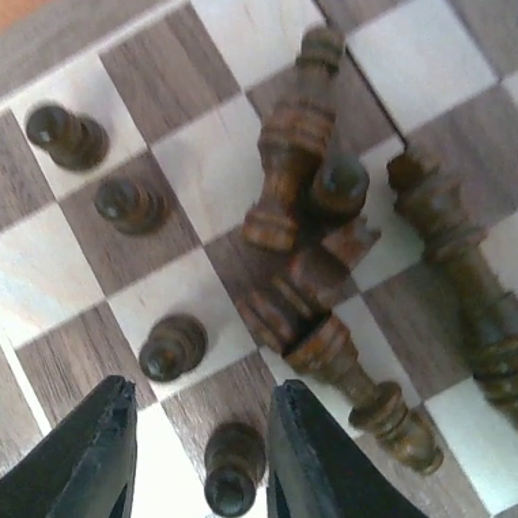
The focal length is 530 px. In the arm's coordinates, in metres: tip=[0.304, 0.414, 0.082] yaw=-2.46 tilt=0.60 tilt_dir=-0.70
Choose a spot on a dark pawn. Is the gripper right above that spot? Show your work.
Dark pawn: at (72, 139)
Where the gripper would land: (231, 362)
Offset right in the image ≈ -0.036 m
Offset up in the image ≈ 0.055 m
Image right, in the arm's axes = (cos(yaw), sin(yaw)) = (cos(-2.46), sin(-2.46)) = (-0.777, -0.630)
Image up, in the arm's axes = (-sin(yaw), cos(yaw)) = (0.630, -0.777)
Move = offset right * image right + offset up * image up = -0.036 * (-0.777, -0.630) + 0.055 * (0.630, -0.777) = (0.063, -0.020) m
Goal = tip + move = (0.304, 0.414) + (0.063, -0.020) = (0.367, 0.394) m
Length of the move = sqrt(0.063^2 + (-0.020)^2) = 0.066 m
Lined up (within 0.02 m)? 0.066 >= 0.02, so no
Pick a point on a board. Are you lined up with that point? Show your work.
Board: at (483, 23)
Where the gripper would land: (231, 362)
Offset right in the image ≈ 0.067 m
Offset up in the image ≈ 0.087 m
Image right, in the arm's axes = (cos(yaw), sin(yaw)) = (cos(-2.46), sin(-2.46)) = (-0.777, -0.630)
Image up, in the arm's axes = (-sin(yaw), cos(yaw)) = (0.630, -0.777)
Move = offset right * image right + offset up * image up = 0.067 * (-0.777, -0.630) + 0.087 * (0.630, -0.777) = (0.003, -0.110) m
Goal = tip + move = (0.304, 0.414) + (0.003, -0.110) = (0.307, 0.304) m
Length of the move = sqrt(0.003^2 + (-0.110)^2) = 0.110 m
Lined up (within 0.02 m)? 0.110 >= 0.02, so no
